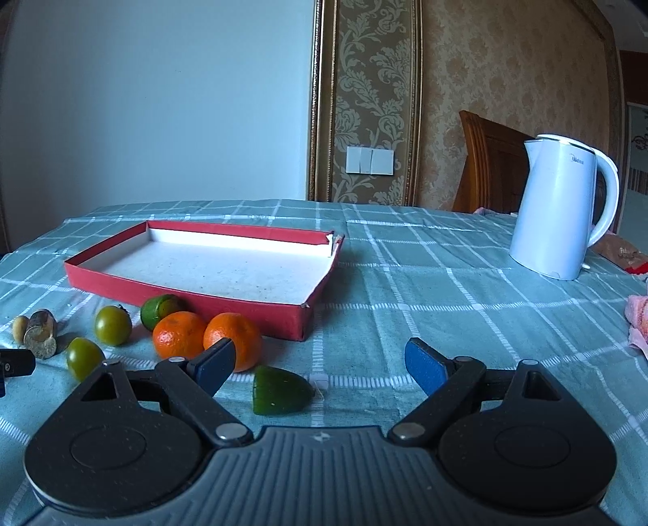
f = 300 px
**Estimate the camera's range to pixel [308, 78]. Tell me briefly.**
85.5cm or so.

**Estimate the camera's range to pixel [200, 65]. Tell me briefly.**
75.9cm or so.

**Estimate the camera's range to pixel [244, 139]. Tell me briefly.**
90.5cm or so.

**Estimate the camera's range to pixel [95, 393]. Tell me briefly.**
6.4cm or so.

